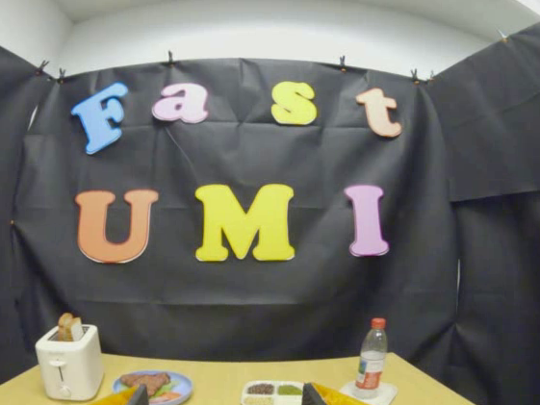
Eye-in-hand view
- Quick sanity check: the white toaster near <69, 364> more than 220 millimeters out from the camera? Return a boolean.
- true
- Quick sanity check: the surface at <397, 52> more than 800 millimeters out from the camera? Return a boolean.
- true
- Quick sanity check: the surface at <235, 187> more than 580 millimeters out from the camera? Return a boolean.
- true
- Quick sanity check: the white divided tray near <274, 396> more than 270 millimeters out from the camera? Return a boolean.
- true
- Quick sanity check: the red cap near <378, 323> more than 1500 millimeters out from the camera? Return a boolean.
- false
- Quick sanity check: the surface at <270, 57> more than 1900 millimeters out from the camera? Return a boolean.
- false
